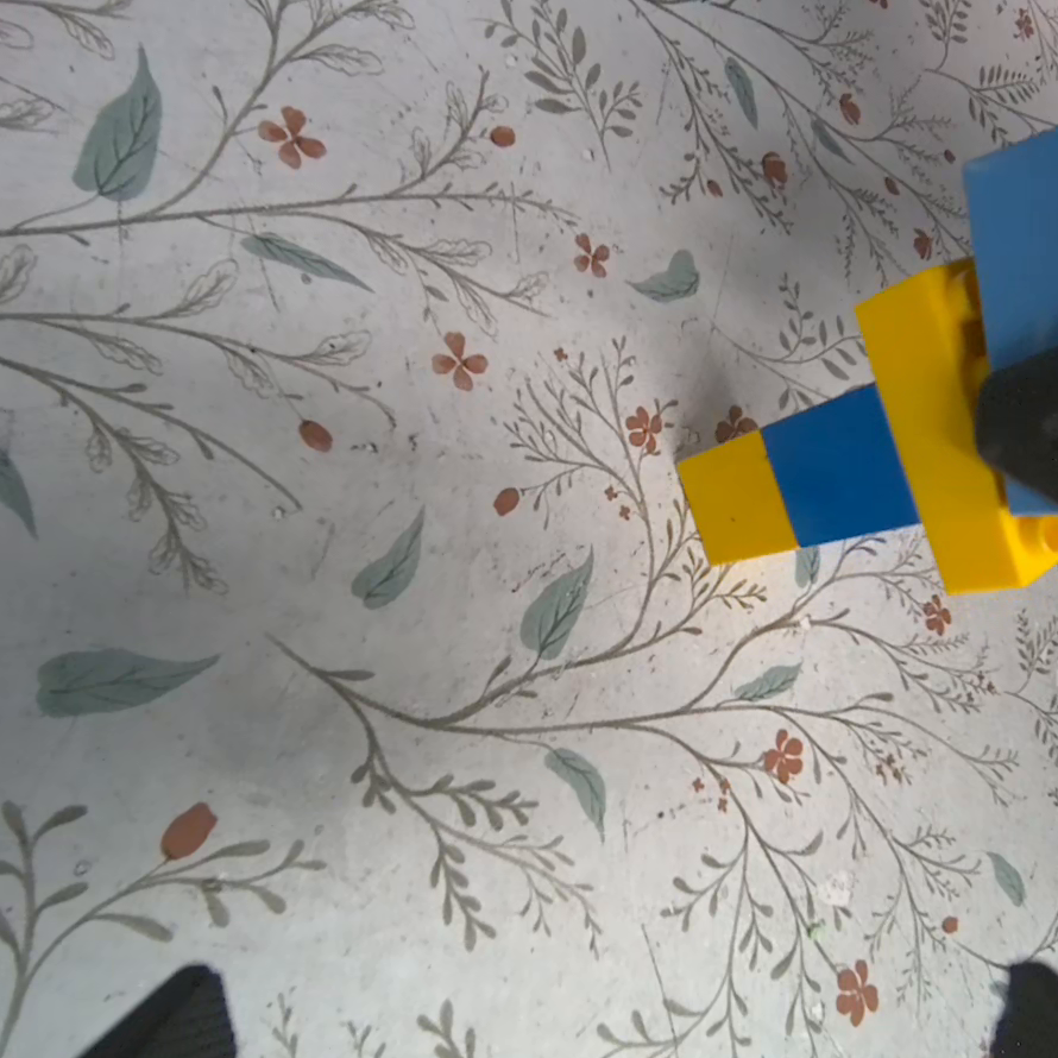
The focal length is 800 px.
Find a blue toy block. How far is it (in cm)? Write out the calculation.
Pixel: (835, 458)
Opposite edges: (816, 406), (859, 535)
Span in pixels = sqrt((859 - 816)^2 + (535 - 406)^2) = 136 px
Real span: about 3.0 cm
Depth = focal length * real span / span in pixels = 800 * 3.0 / 136 = 17.6 cm
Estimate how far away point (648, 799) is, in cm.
22.1
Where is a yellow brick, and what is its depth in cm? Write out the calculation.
Pixel: (921, 320)
Opposite edges: (896, 287), (1030, 582)
Span in pixels = sqrt((1030 - 896)^2 + (582 - 287)^2) = 324 px
Real span: about 5.7 cm
Depth = focal length * real span / span in pixels = 800 * 5.7 / 324 = 14.1 cm
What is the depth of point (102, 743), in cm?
15.9
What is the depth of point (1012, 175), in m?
0.127
